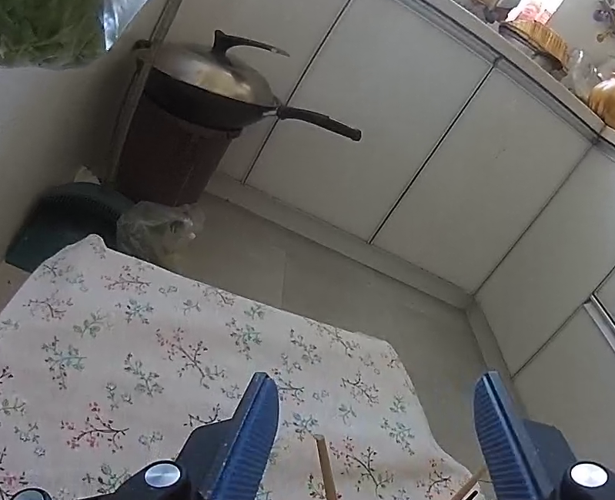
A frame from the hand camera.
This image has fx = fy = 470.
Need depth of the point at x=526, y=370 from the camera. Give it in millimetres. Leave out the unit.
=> 1114
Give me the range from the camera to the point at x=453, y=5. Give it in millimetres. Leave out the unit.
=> 1017
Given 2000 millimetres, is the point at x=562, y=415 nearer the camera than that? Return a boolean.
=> true
